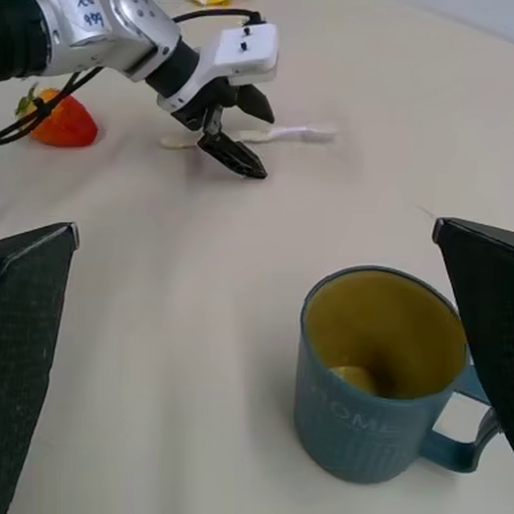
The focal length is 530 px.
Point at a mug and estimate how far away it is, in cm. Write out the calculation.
Pixel: (384, 348)
Edge pixels: (378, 267), (402, 472)
Apparent span = sqrt((402 - 378)^2 + (472 - 267)^2) = 206 px
Real span: about 10.2 cm
Depth = focal length * real span / apparent span = 530 * 10.2 / 206 = 26.2 cm
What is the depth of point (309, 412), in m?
0.257
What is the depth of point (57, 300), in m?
0.091
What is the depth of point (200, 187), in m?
0.472
